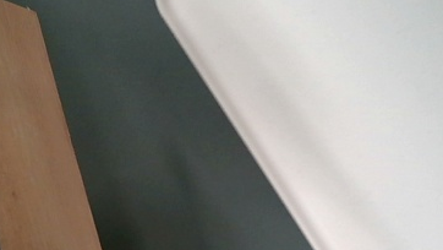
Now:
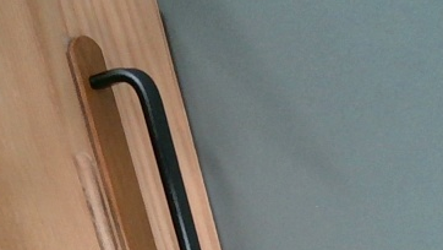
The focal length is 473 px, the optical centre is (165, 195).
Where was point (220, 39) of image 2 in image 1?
hidden
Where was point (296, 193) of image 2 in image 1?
out of view
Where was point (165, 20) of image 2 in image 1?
out of view
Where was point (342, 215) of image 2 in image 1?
out of view
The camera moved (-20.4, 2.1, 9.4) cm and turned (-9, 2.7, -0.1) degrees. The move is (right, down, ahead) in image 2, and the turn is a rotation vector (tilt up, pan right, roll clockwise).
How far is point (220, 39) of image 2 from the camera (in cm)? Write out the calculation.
Same point in image 1: hidden, so can't triangulate
Depth by eye ~ 34.6 cm
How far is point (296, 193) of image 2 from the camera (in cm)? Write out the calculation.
Same point in image 1: out of view, so can't triangulate
Depth by eye ~ 35.4 cm
